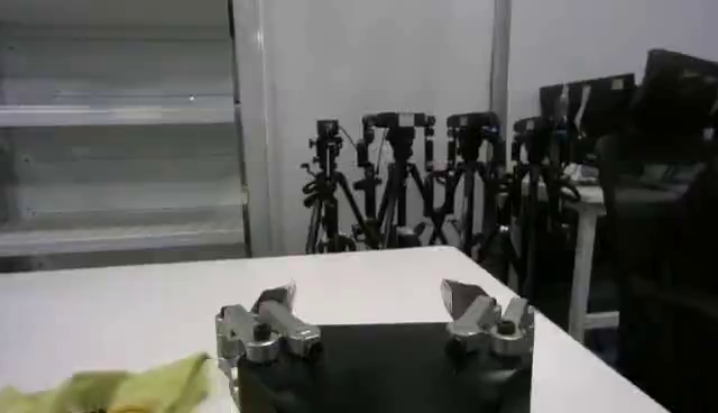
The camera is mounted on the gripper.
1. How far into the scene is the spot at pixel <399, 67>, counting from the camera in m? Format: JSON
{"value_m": 1.71}
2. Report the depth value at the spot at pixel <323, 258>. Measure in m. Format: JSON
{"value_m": 0.69}
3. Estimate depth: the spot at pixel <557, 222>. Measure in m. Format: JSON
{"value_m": 1.28}
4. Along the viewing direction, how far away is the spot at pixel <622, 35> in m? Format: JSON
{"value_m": 1.83}
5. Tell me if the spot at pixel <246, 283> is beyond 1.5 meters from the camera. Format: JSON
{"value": false}
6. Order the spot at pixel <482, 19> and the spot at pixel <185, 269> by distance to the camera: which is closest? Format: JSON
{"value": "spot at pixel <185, 269>"}
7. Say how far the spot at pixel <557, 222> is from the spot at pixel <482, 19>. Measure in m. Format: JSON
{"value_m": 1.05}
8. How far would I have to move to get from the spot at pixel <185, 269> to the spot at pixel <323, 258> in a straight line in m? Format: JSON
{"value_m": 0.24}
